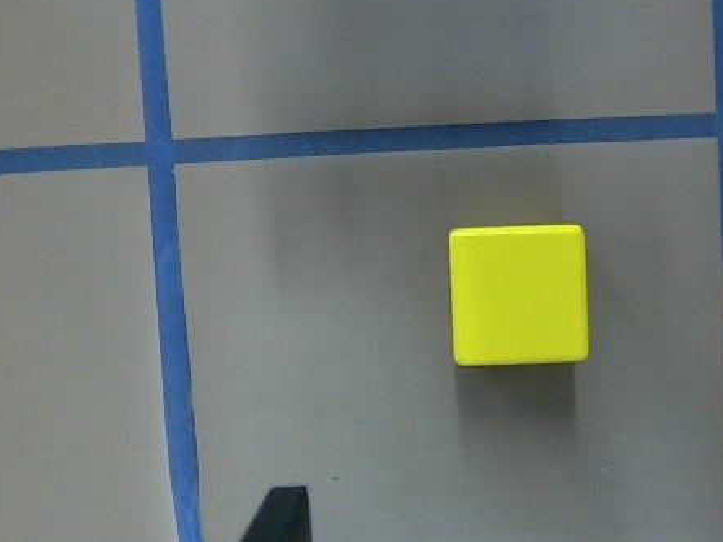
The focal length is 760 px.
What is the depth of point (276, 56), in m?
0.324
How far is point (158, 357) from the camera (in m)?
0.333
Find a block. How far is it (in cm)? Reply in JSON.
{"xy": [517, 277], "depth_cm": 28.0}
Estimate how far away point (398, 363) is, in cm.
33.6
